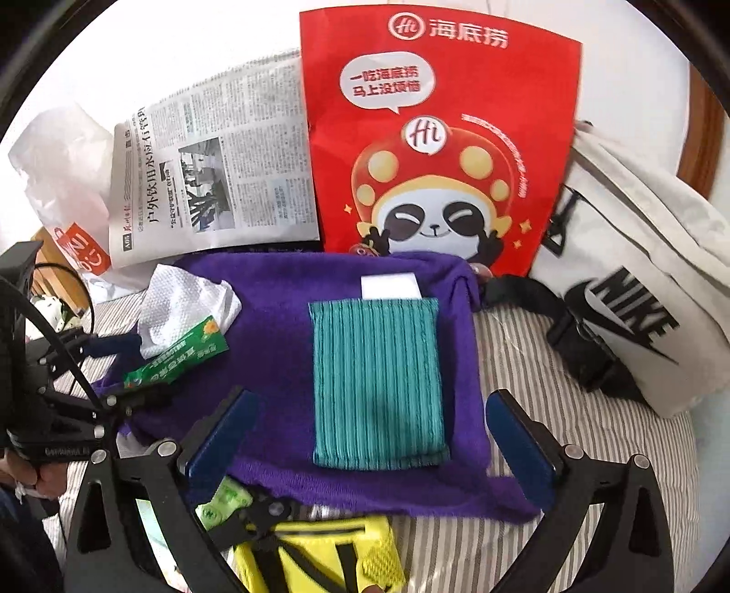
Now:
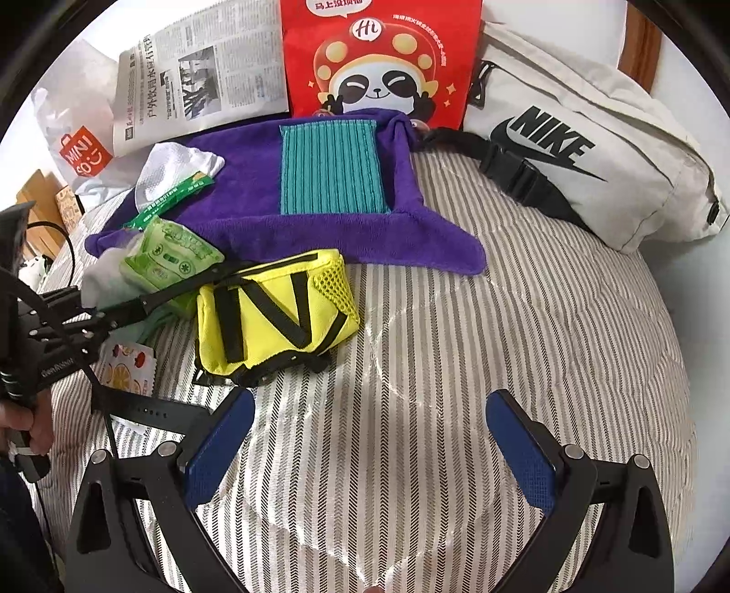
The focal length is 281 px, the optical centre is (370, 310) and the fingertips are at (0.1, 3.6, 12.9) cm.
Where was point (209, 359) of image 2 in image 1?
out of view
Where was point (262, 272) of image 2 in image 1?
[302, 535]
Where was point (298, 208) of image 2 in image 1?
[338, 444]
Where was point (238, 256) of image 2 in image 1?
[269, 493]
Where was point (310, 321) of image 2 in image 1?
[357, 587]
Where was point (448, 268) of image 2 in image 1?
[500, 519]
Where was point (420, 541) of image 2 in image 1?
out of view
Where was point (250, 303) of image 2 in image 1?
[293, 563]
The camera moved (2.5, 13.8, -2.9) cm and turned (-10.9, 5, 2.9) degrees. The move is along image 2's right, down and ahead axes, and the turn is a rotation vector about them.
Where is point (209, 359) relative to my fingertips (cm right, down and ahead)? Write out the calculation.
In image 1: out of view, so can't triangulate
Depth ~ 14.3 cm
Right of the camera ~ -9.5 cm
Down from the camera ~ 2.9 cm
Offset = (right, down, depth) - fingertips = (-9.5, 2.9, 14.3) - (0.1, 3.6, 12.9) = (-9.6, -0.7, 1.4) cm
Is that point where the fingertips would close? no
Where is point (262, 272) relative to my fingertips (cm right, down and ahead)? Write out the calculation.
In image 1: (302, 535)
Lens distortion: too large to triangulate
Depth ~ 17.4 cm
Right of the camera ~ -7.2 cm
Down from the camera ~ -2.5 cm
Offset = (right, down, depth) - fingertips = (-7.2, -2.5, 17.4) - (0.1, 3.6, 12.9) = (-7.3, -6.1, 4.5) cm
Is that point where the fingertips would close? no
